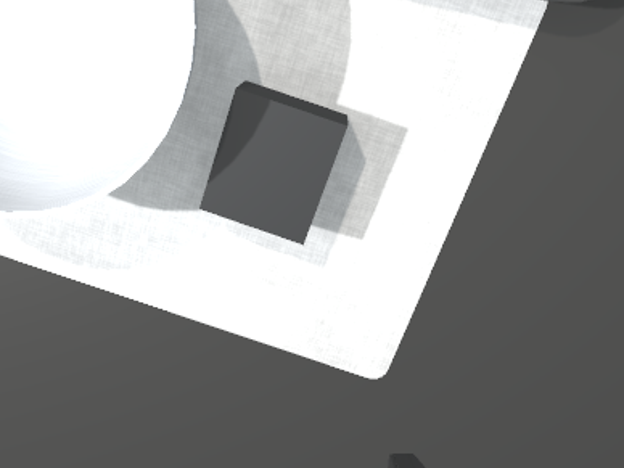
### How far does the block located at x=274, y=161 lie from the point of view of this shot?
0.339m or so.

### How far does the camera sit from the spot at pixel x=116, y=348?
0.416m.

### Work out how far the block located at x=274, y=161 is from the spot at pixel x=116, y=348.
That's roughly 0.168m.

### Compute the depth of the spot at pixel x=288, y=203 in camera coordinates.
Close to 0.345m.

### Tell me the distance between the camera and the spot at pixel x=438, y=293.
0.394m from the camera.

